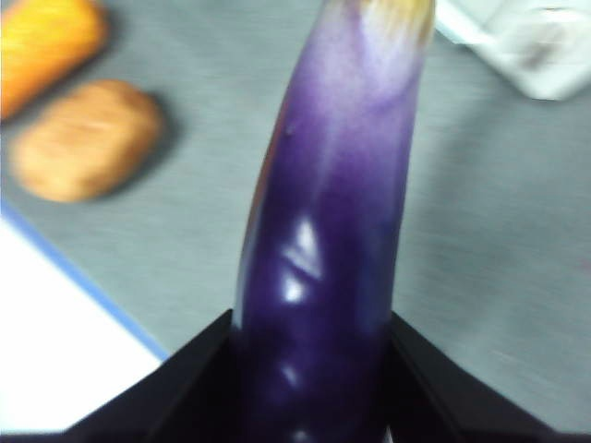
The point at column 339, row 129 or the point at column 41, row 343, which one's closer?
Looking at the point at column 41, row 343 and the point at column 339, row 129, what sits nearer the lens is the point at column 339, row 129.
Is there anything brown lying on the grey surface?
Yes, a rounded brown object.
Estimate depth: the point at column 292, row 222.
The estimated depth of the point at column 292, row 222 from the camera is 8.1 cm.
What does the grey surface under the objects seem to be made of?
It looks like a plain, matte material, possibly fabric, but the blur makes it hard to be sure.
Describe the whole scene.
A shiny purple eggplant is close to the camera, with the dark gripper fingers on either side of it at the bottom. Behind it is a blurry grey surface with a rounded brown object and an orange object at the upper left. Part of a white item shows at the upper right, and a white area with a blue edge is at the lower left.
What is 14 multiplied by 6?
14 multiplied by 6 is 84.
